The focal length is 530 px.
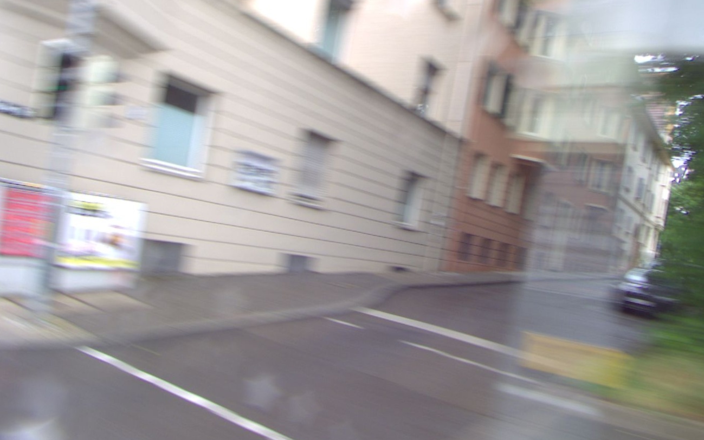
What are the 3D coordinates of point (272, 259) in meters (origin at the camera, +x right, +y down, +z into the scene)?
(-1.72, 0.82, 11.56)

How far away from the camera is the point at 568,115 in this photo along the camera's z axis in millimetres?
2811

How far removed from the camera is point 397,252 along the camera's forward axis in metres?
15.6

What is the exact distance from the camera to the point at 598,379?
685 centimetres

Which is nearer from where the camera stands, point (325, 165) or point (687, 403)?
point (687, 403)

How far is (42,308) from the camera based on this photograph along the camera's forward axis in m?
6.11

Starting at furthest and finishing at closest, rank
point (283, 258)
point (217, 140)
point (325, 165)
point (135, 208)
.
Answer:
1. point (325, 165)
2. point (283, 258)
3. point (217, 140)
4. point (135, 208)

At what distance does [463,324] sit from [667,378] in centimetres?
371

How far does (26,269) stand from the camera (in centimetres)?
726

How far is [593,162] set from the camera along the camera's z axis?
2948 mm

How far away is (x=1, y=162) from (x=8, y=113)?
2.13ft

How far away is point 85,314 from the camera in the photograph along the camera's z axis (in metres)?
6.77

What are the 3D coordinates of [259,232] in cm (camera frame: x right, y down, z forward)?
(-194, 25, 1115)

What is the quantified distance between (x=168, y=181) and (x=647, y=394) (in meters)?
7.83

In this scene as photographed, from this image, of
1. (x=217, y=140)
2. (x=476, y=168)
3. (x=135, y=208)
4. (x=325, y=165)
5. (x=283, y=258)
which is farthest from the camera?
(x=476, y=168)

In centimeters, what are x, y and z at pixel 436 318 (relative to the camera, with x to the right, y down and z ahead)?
(158, 180, 1004)

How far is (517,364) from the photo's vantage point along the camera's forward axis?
24.8 ft

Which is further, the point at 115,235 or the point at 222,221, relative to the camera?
the point at 222,221

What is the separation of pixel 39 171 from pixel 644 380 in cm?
872

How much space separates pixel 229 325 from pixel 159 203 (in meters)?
2.99

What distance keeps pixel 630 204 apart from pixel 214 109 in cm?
4049

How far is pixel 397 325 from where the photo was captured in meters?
8.93

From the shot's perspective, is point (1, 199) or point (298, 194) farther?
point (298, 194)
